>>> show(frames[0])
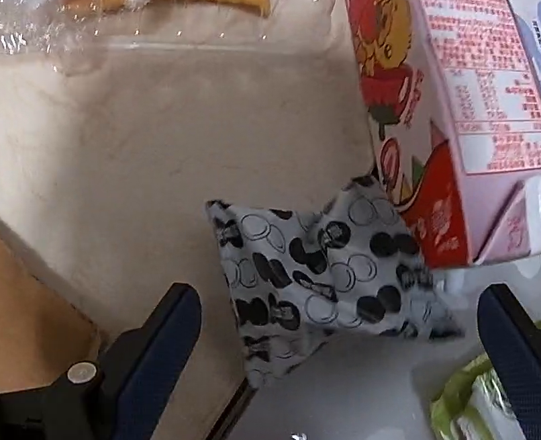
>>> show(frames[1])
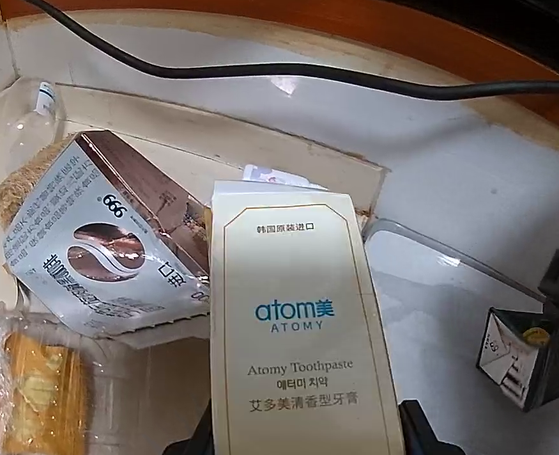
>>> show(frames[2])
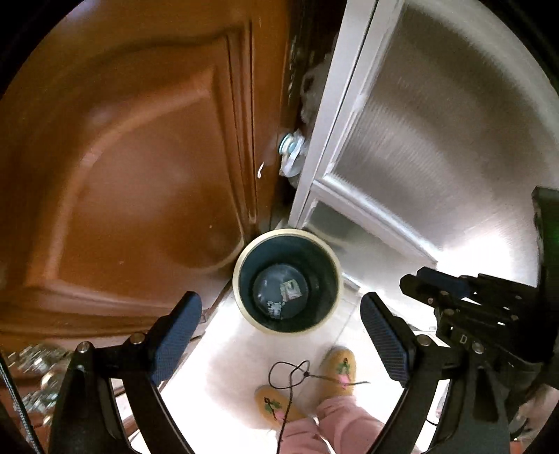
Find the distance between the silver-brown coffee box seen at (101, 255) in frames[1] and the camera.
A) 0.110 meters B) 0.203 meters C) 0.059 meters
B
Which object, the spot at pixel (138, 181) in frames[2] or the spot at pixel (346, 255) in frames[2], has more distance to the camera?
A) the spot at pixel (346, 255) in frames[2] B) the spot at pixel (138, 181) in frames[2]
A
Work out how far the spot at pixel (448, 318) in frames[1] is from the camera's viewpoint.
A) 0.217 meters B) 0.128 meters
A
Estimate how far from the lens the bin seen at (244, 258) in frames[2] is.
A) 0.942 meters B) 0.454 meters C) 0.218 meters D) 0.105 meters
B
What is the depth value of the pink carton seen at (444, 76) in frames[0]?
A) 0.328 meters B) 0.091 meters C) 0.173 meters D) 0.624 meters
B
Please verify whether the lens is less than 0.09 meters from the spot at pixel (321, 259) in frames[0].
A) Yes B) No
B
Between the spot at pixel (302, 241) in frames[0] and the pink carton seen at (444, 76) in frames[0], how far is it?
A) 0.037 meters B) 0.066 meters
B
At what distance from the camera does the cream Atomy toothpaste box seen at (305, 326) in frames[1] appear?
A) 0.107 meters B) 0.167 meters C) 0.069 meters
A
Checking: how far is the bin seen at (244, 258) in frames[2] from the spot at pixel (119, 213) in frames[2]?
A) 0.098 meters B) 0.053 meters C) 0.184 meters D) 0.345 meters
D
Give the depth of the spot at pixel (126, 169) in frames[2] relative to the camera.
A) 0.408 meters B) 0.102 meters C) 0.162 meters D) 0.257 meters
B
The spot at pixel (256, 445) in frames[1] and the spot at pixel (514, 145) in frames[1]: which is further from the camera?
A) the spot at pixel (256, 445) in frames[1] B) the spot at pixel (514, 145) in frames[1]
B
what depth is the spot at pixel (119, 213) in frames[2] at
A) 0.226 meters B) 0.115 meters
B
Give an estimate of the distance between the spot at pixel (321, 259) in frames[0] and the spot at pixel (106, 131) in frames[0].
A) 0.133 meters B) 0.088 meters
B
